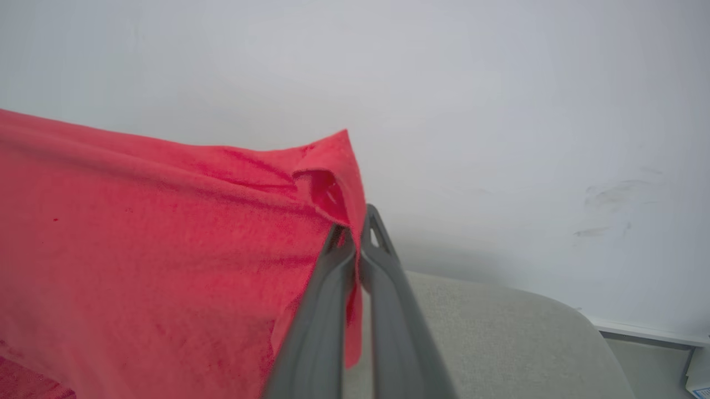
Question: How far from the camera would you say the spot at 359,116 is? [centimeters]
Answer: About 40.2 cm

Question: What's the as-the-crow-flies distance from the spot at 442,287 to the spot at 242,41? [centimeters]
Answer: About 44.0 cm

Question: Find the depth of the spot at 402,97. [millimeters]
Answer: About 373 mm

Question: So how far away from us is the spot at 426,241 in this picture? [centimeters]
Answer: About 56.1 cm

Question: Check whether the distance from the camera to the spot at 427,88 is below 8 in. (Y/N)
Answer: N

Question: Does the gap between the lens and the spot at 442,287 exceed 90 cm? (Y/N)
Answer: N

